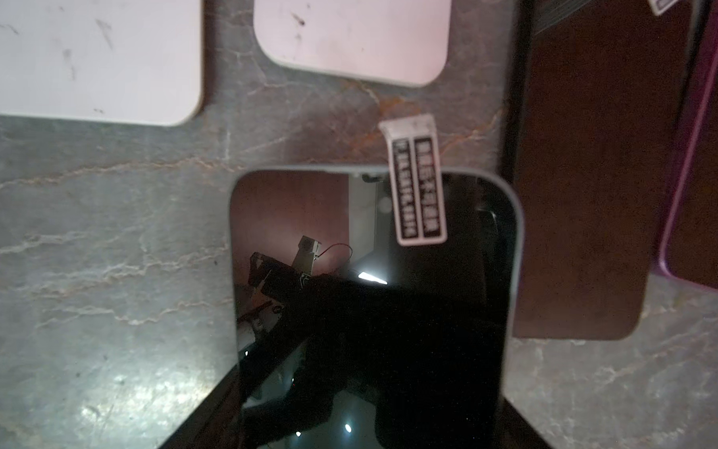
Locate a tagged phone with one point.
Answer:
(376,279)

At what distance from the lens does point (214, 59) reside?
8.7cm

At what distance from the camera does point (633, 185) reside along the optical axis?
11.7cm

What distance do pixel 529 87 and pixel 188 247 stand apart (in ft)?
0.450

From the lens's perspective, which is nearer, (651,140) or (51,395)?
(51,395)

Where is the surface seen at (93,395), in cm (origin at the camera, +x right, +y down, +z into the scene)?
(-8.9, 5.4, 8.7)

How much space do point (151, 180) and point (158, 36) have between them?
41 mm

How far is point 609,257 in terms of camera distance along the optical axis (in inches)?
4.65

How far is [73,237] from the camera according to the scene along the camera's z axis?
0.272 ft

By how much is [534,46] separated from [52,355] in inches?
7.77

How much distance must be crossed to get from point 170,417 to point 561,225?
0.535ft

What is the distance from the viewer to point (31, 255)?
0.081m

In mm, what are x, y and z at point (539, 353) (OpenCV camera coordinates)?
(80, 54, 123)

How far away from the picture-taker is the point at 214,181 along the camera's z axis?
0.090 metres

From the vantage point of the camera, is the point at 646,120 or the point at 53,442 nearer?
the point at 53,442

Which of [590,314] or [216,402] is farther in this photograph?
[590,314]

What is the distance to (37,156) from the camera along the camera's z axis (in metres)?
0.079

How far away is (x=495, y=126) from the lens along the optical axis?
11.1cm
